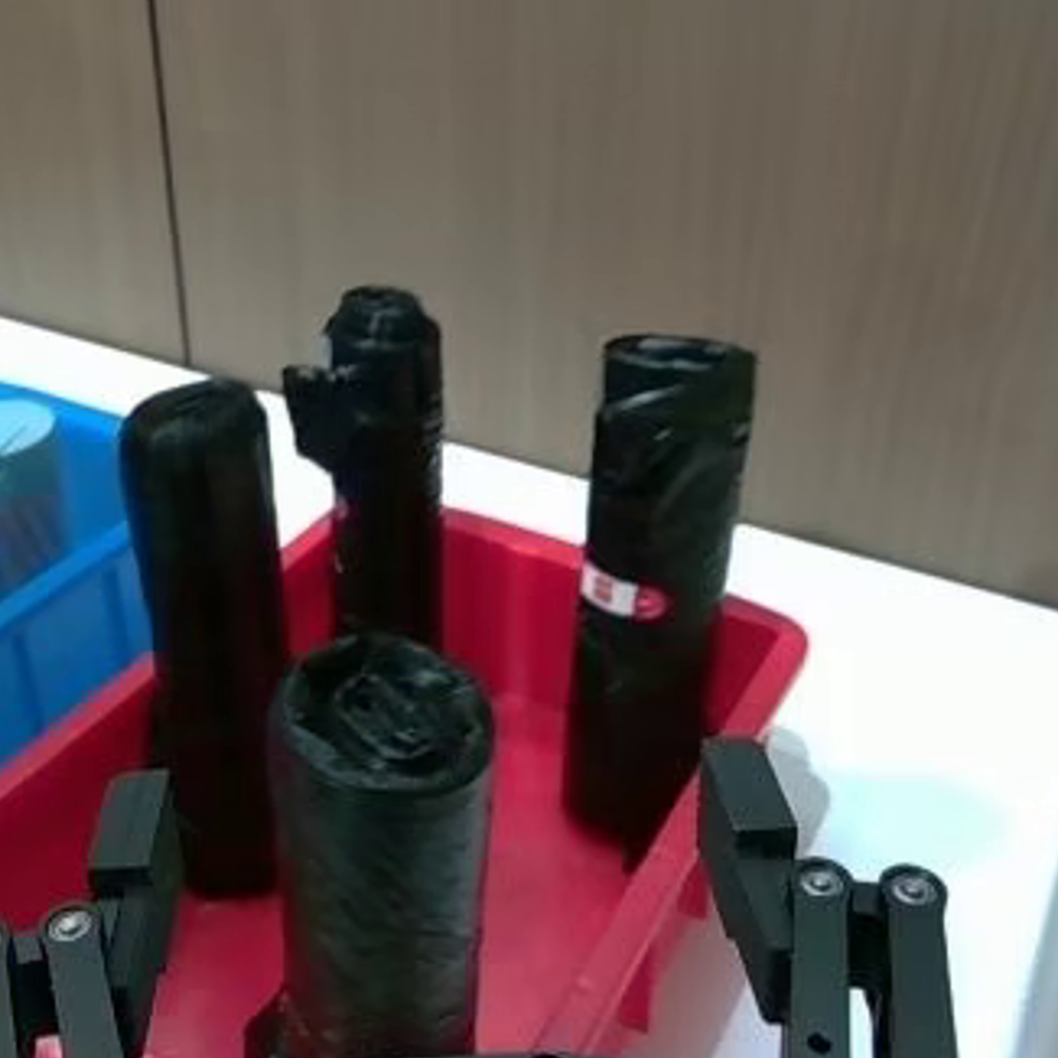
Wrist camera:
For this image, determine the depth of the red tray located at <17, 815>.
Roughly 355 mm.

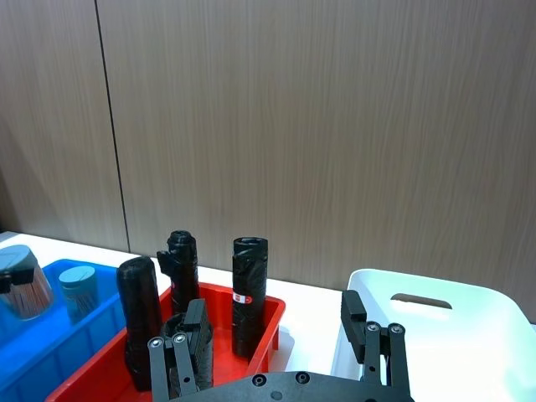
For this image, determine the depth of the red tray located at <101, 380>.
Roughly 361 mm.

